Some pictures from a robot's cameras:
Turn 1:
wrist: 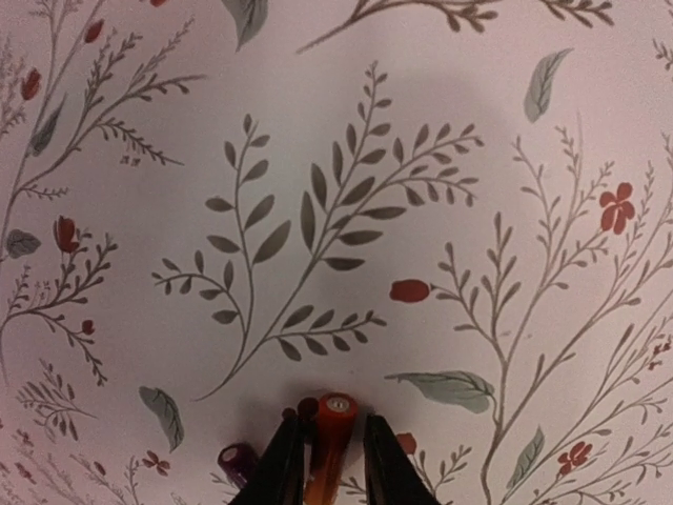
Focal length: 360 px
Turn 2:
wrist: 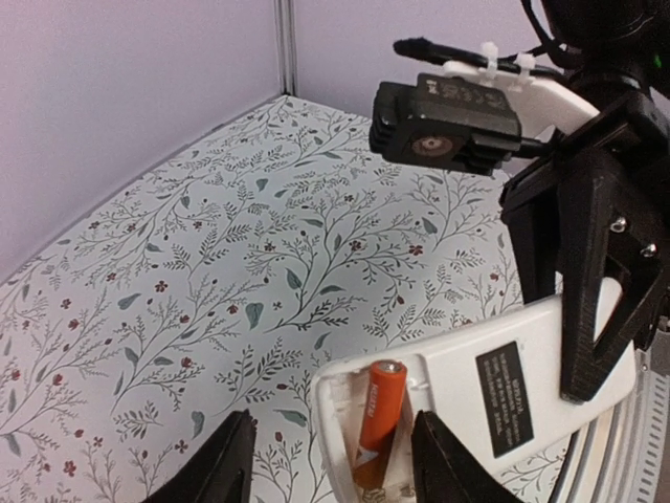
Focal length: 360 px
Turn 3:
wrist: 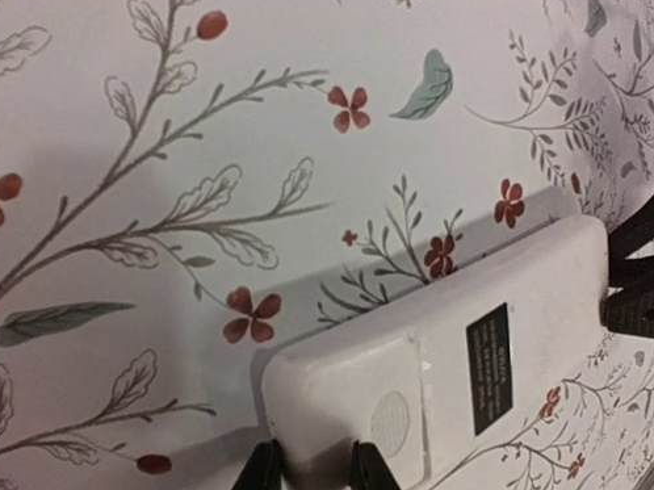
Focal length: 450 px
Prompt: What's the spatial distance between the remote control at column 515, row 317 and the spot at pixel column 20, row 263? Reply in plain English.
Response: Best guess: 0.122 m.

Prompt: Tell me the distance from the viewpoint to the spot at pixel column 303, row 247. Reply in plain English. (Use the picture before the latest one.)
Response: The camera is 0.439 m from the spot at pixel column 303, row 247.

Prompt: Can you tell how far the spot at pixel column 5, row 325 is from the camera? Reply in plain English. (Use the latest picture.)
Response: It's roughly 0.072 m from the lens.

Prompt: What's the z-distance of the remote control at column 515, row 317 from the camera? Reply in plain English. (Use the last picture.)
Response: Somewhere near 0.118 m.

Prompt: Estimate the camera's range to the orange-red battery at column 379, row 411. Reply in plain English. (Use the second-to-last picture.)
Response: Around 0.090 m.

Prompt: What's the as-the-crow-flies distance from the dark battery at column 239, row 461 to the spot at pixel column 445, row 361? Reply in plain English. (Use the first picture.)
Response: Approximately 0.068 m.

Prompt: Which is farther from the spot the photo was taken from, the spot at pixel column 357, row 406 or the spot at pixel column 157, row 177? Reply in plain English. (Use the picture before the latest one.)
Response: The spot at pixel column 157, row 177 is more distant.

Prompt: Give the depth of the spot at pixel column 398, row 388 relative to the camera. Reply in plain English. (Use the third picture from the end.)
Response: The camera is 0.091 m from the spot at pixel column 398, row 388.

